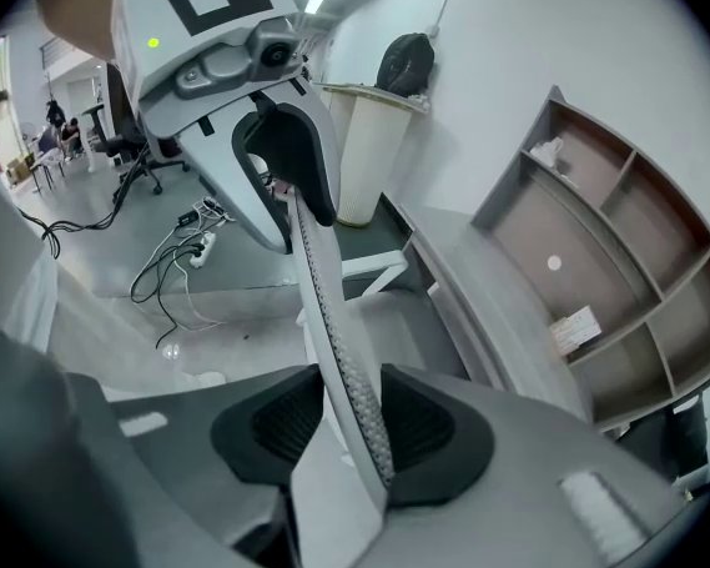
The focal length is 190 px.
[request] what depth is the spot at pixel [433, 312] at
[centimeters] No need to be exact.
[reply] 88
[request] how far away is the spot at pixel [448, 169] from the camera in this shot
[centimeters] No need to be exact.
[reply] 84
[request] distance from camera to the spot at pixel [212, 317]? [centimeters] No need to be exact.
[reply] 79
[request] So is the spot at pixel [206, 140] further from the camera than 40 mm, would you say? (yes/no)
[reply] yes
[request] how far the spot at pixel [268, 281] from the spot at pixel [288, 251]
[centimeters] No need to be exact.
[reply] 74
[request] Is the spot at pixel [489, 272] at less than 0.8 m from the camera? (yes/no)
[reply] yes
